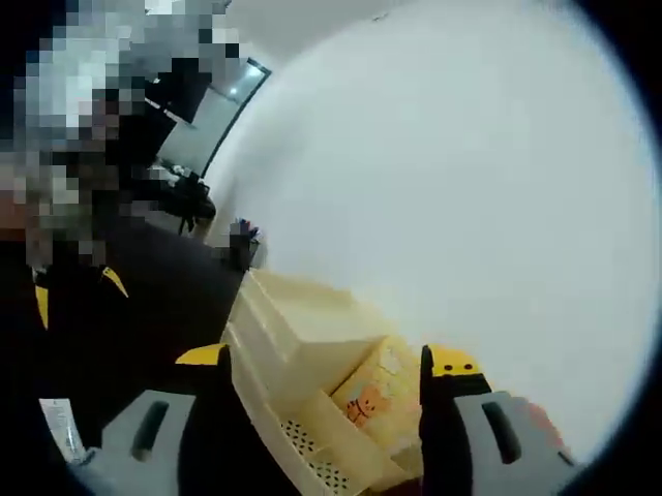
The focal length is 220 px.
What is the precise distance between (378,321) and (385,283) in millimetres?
68

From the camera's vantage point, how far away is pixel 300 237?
558mm

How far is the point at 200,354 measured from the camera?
0.256 ft

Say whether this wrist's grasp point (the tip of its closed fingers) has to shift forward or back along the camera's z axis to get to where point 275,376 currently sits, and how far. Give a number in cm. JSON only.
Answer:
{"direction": "forward", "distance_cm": 5.1}

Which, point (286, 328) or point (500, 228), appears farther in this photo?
point (500, 228)

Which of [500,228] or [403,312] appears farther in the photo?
[403,312]

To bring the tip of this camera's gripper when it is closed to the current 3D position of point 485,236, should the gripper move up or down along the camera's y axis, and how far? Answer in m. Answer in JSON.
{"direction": "up", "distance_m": 0.072}

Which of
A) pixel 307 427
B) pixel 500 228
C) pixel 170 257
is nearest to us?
pixel 307 427

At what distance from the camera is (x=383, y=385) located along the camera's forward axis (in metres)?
0.219

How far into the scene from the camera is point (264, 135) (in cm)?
104.9

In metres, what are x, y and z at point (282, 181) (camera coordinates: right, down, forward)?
(-0.160, -0.227, 0.715)

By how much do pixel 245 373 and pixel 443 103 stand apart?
61.1 cm

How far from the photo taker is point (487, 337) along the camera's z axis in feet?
0.733

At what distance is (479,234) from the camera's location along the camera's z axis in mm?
273

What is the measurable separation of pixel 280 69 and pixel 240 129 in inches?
32.49

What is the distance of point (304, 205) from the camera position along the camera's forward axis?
1.927 ft

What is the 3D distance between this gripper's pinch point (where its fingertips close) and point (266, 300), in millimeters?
118

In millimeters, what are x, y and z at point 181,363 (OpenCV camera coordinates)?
(-64, 50, 69)

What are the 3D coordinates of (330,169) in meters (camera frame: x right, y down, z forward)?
(0.002, -0.207, 0.558)

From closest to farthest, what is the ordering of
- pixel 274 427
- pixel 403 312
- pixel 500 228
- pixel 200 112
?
pixel 274 427 → pixel 500 228 → pixel 403 312 → pixel 200 112

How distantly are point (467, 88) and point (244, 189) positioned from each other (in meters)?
0.956

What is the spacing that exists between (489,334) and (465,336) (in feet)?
0.119

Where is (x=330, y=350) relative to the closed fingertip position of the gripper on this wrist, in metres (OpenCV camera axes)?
(-0.010, 0.047, 0.072)

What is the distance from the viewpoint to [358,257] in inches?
16.40

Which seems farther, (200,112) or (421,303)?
(200,112)

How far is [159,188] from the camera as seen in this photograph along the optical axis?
91.6 cm

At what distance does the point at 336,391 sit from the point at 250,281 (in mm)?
188
